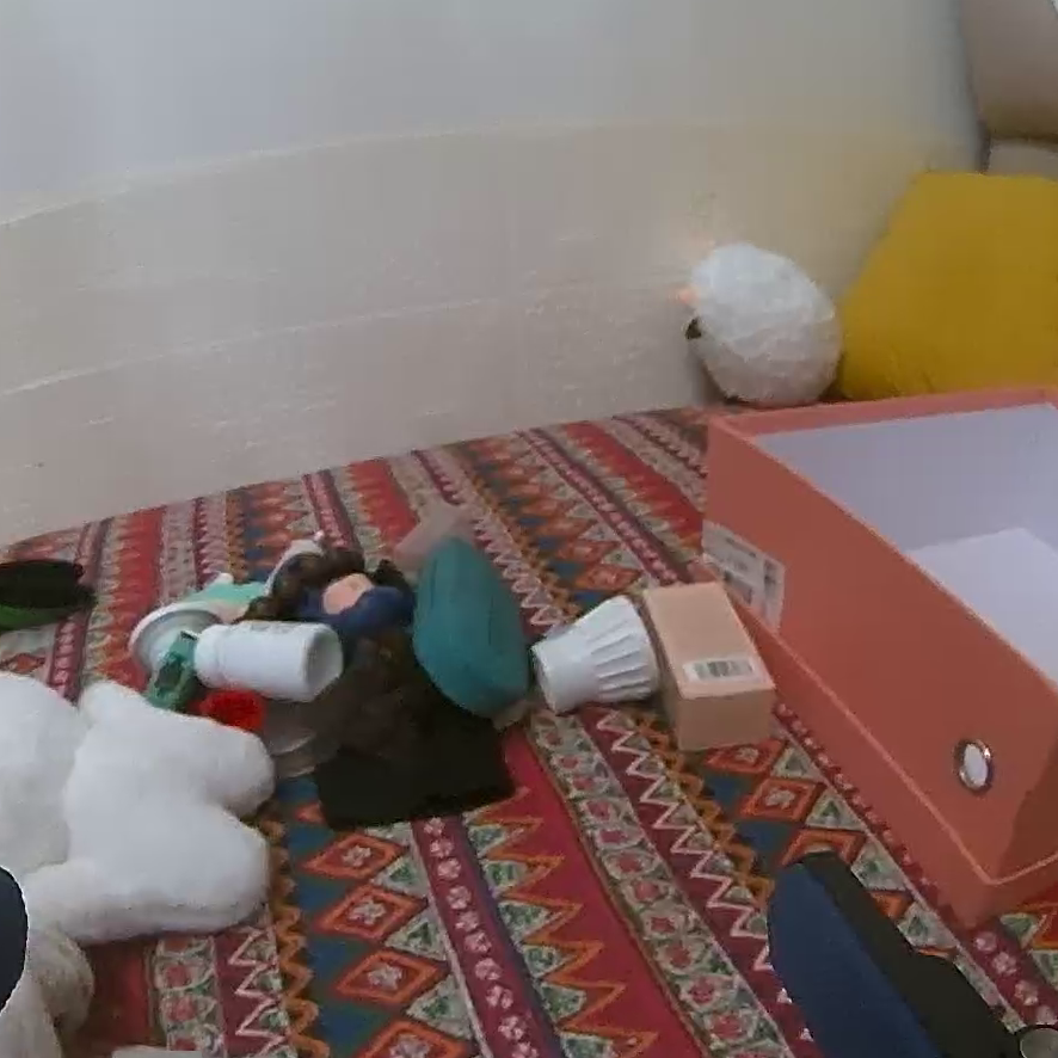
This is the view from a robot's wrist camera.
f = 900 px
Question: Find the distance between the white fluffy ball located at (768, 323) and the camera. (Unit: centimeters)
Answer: 83.5 centimeters

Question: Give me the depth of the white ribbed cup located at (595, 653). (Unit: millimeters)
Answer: 475 millimeters

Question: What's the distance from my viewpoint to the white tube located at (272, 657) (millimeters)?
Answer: 478 millimeters

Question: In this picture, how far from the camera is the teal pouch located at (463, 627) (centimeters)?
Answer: 47.7 centimeters

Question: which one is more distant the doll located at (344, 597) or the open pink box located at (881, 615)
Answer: The doll

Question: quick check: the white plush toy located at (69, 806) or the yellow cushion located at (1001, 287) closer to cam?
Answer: The white plush toy

